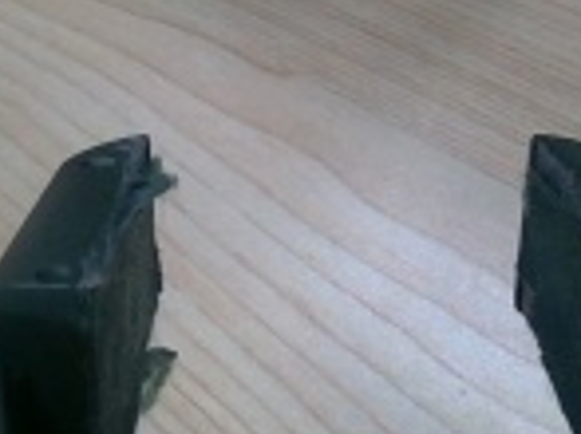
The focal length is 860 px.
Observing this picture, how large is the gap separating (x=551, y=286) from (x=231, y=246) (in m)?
0.108

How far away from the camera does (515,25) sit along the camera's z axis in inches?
7.93

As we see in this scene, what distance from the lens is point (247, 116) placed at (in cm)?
21.1

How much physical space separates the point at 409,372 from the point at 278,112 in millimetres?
71

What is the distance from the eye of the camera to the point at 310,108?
0.678ft

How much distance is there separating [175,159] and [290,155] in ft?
0.097

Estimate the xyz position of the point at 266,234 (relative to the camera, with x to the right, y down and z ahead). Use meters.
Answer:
(-0.005, 0.004, 0.195)

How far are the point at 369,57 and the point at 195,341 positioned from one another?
80mm

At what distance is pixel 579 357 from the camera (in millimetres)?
92

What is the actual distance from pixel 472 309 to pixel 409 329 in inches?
0.52

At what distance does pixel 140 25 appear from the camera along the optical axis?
23.3cm

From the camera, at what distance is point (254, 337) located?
0.608 feet

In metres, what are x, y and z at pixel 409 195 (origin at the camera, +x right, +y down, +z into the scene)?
(0.026, -0.005, 0.190)

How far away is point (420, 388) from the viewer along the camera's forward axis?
0.171 meters

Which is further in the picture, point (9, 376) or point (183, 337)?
point (183, 337)

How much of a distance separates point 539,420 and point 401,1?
0.106m

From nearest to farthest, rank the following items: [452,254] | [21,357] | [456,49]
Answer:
1. [21,357]
2. [452,254]
3. [456,49]

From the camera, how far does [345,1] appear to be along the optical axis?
0.218 metres

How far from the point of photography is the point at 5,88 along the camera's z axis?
0.775ft

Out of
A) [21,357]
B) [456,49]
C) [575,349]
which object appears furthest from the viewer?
[456,49]

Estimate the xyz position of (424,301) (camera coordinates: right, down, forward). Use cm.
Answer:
(2.7, 1.7, 17.9)

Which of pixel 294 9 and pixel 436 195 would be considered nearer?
pixel 436 195
